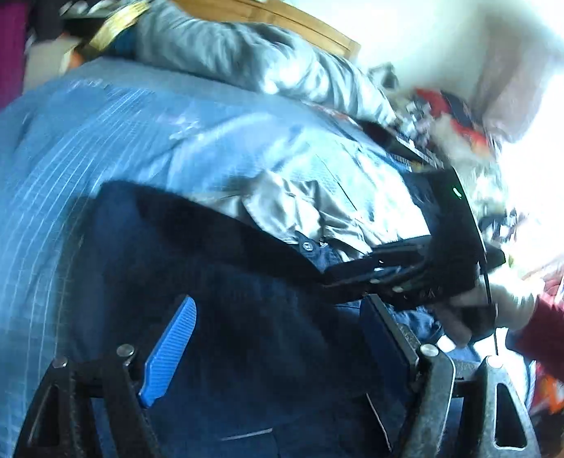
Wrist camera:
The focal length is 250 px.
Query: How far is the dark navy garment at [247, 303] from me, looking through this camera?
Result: 187 mm
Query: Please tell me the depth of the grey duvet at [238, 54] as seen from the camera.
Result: 680 mm
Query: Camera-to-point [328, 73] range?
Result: 862 mm
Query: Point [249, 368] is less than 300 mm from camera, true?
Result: Yes
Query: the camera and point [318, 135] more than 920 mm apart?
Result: No
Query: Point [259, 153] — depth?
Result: 410 mm
